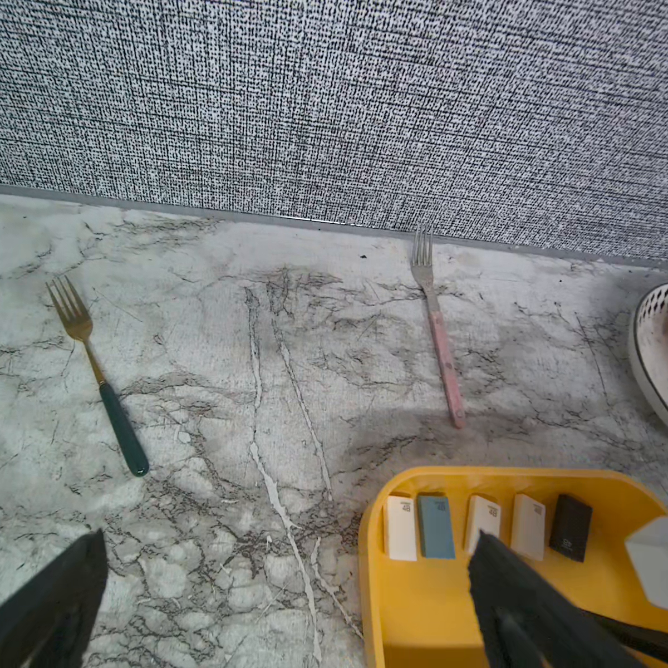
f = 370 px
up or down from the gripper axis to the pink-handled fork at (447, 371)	down
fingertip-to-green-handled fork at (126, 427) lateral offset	5.0 inches left
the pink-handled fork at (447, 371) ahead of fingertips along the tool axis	9.9 inches
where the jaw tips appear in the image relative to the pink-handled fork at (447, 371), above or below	below
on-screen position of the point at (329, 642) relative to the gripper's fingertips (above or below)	below
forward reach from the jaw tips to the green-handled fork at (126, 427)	7.3 inches
